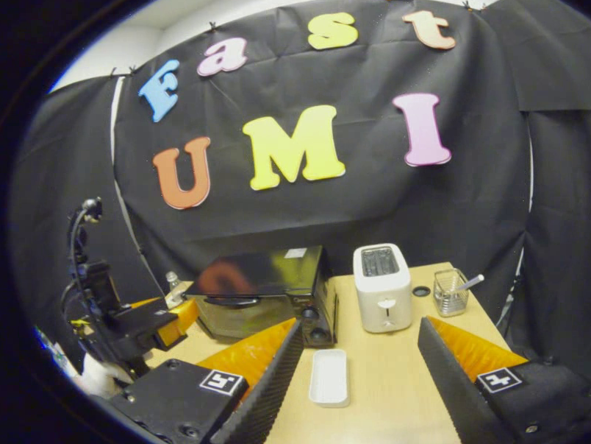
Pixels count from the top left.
* **the spot at pixel (319, 195) distance to camera (centimetres):** 81
* **the spot at pixel (311, 134)-the white tray at (329, 377) closer to camera:** white tray at (329, 377)
* **sensor-to-spot at pixel (523, 273) distance (centimetres):** 63
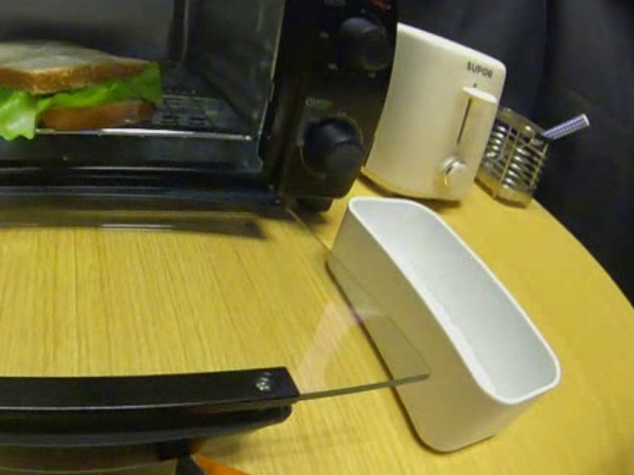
* **the white toaster at (435, 110) distance to camera (centimetres):** 35
* **the spot at pixel (309, 441)-the black electric oven at (80, 59) closer to camera:** spot at pixel (309, 441)
* **sensor-to-spot at pixel (435, 472) distance (centimetres):** 17
